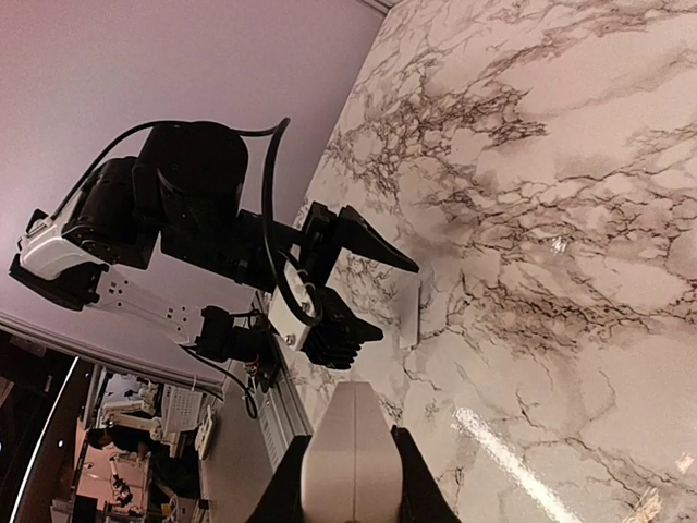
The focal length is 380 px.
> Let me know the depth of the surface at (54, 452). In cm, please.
311.1 cm
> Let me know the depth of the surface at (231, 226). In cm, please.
25.7 cm
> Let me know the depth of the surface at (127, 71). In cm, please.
62.5 cm
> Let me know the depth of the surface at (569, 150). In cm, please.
22.9 cm
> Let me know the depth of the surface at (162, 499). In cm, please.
271.9 cm
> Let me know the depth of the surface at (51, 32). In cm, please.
53.1 cm
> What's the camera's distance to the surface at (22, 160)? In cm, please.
58.3 cm
